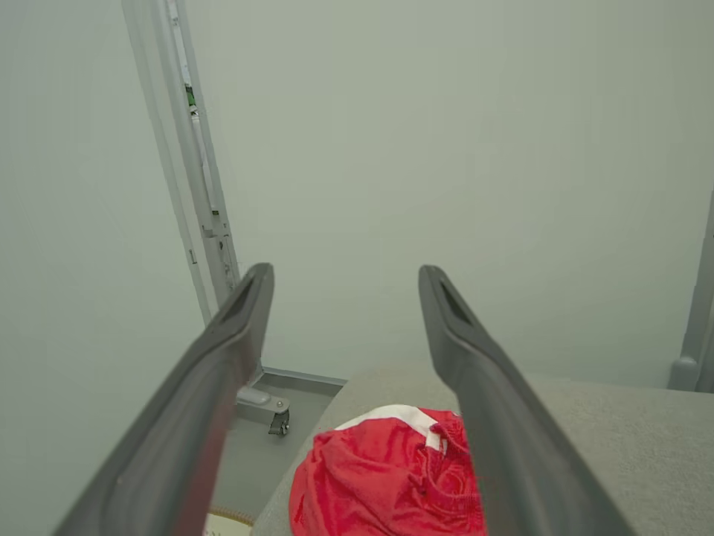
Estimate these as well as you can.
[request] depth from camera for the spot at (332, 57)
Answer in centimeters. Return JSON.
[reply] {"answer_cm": 69.6}
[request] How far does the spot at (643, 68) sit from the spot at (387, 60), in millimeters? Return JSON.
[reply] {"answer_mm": 405}
